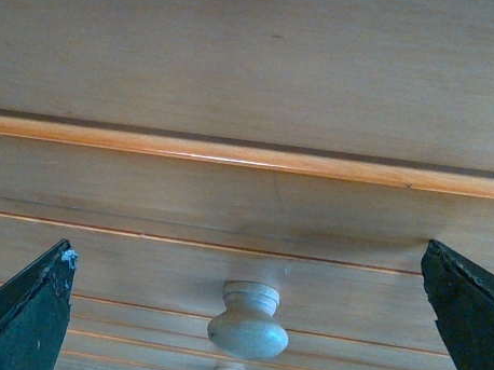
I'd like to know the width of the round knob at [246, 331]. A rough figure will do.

I'd put it at 2 cm.

